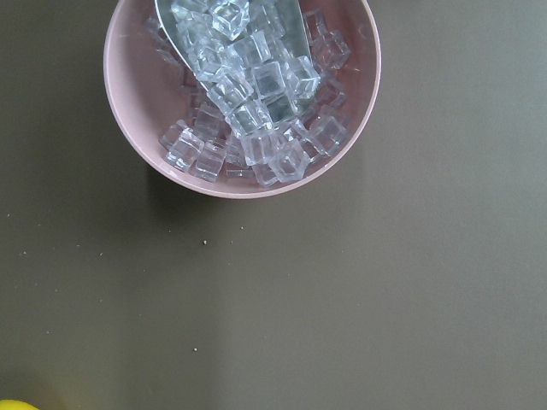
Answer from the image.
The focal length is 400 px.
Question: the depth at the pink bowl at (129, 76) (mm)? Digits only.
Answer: 303

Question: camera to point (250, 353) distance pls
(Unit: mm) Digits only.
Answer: 362

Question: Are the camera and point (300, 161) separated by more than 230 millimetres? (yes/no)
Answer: Yes

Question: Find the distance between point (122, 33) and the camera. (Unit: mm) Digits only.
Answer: 293

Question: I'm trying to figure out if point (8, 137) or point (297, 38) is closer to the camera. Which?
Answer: point (297, 38)

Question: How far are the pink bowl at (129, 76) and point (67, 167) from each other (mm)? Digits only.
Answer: 127

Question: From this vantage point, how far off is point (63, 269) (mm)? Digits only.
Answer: 369

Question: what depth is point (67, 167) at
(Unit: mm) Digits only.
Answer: 374

